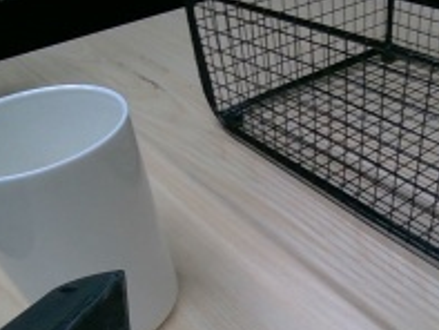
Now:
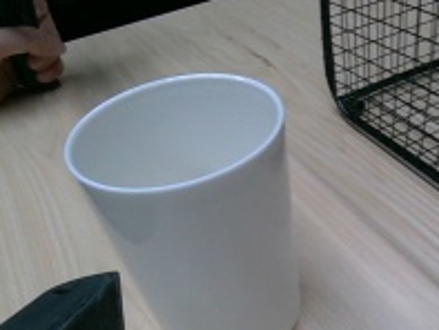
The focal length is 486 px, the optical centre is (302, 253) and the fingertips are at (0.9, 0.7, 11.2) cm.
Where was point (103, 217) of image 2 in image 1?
out of view
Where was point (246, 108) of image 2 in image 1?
[99, 112]
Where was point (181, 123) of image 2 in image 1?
[46, 130]
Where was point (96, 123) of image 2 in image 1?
out of view
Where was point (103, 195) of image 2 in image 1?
out of view
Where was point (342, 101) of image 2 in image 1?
[222, 115]
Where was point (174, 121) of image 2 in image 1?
[39, 129]
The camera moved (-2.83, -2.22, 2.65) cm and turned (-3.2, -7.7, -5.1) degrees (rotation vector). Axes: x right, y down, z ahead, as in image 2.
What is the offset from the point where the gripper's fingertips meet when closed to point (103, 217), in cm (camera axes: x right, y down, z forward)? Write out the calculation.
Match in image 1: out of view, so can't triangulate
Depth ≈ 15.3 cm
Right of the camera = (x - centre x) × depth / focal length = (103 - 302) × 15.3 / 486 = -6.3 cm
Down from the camera = (y - centre y) × depth / focal length = (217 - 253) × 15.3 / 486 = -1.1 cm
From the fingertips = (right, down, depth) - fingertips = (-6.3, -1.1, 15.3) - (0.9, 0.7, 11.2) = (-7.2, -1.8, 4.1) cm
Would the fingertips close on that exact spot? no
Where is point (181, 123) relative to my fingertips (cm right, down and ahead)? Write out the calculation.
Match in image 1: (46, 130)
Lens distortion: small
Corrected for the turn = (46, 130) rotated by (3.2, 7.7, 5.1) degrees = (133, 90)
Disparity in x = 133 - 181 = -48 px
Pixels from centre = 133 - 302 = -169 px
Depth = (focal length × move right - pixels from centre × move ahead) / disparity = (486 × (-2.83) - (-169) × 2.65) / (-48) = (-1375.38 - (-447.85)) / (-48) = -927.53 / (-48) = 19.3 cm
Right of the camera = (x - centre x) × depth / focal length = (181 - 302) × 19.3 / 486 = -4.8 cm
Down from the camera = (y - centre y) × depth / focal length = (123 - 253) × 19.3 / 486 = -5.2 cm
From the fingertips = (right, down, depth) - fingertips = (-4.8, -5.2, 19.3) - (0.9, 0.7, 11.2) = (-5.7, -5.9, 8.1) cm
Would the fingertips close on that exact spot? no
